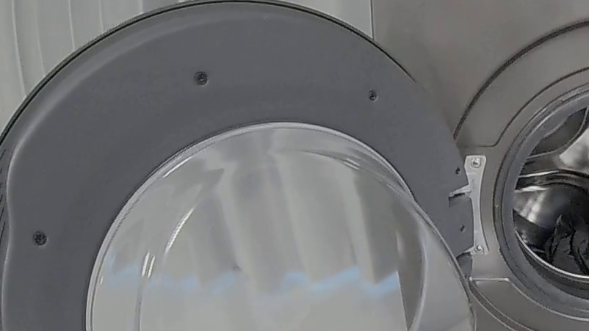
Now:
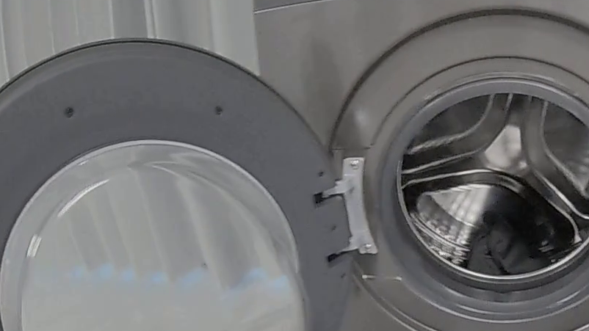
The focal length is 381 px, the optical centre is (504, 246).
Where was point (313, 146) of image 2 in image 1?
[451, 142]
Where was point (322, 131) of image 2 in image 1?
[451, 127]
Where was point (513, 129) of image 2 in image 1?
out of view
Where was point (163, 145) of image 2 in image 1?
[311, 130]
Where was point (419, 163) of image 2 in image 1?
hidden
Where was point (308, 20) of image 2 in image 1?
[439, 9]
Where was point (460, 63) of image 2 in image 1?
out of view
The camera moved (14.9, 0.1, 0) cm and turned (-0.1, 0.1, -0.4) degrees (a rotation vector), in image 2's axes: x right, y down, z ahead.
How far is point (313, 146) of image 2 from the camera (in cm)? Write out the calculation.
In image 1: (451, 142)
Lens distortion: too large to triangulate
Depth ≈ 37.0 cm
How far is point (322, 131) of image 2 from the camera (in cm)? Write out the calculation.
In image 1: (451, 127)
Lens distortion: too large to triangulate
Depth ≈ 41.8 cm
